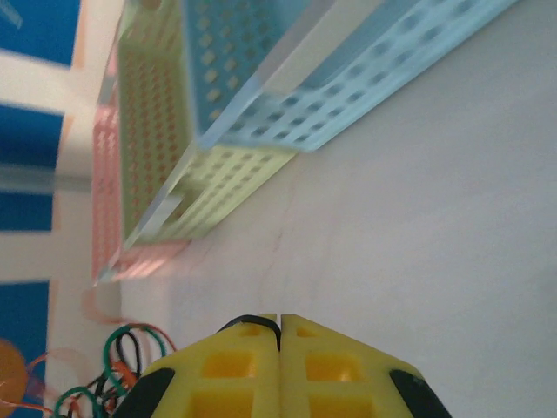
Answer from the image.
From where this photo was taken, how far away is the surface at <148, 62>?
44.9 centimetres
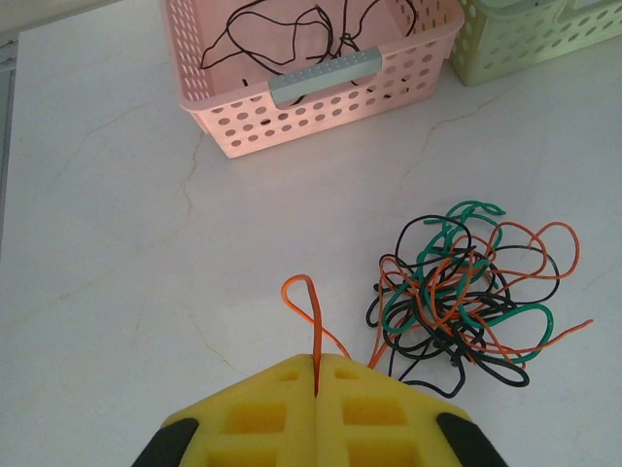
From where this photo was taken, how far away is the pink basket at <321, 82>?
26.2 centimetres
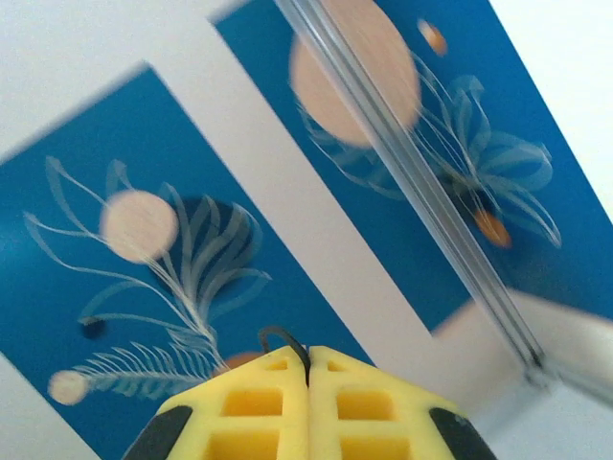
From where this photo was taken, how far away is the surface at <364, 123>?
59.2 centimetres
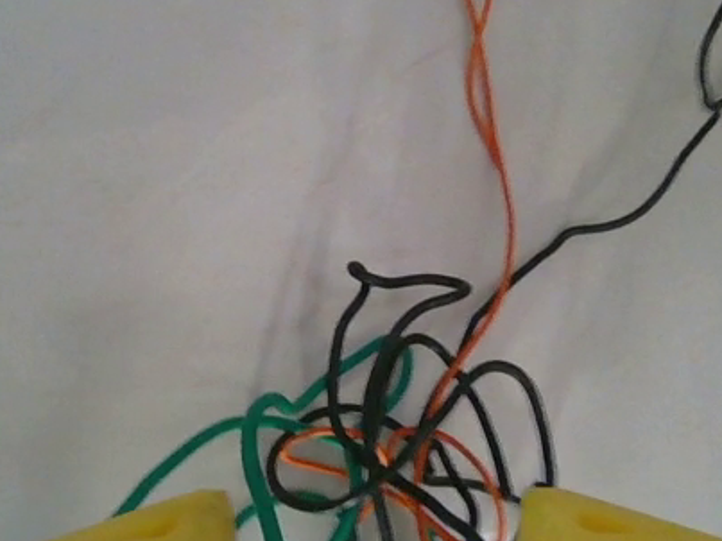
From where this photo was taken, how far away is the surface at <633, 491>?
21.3 centimetres
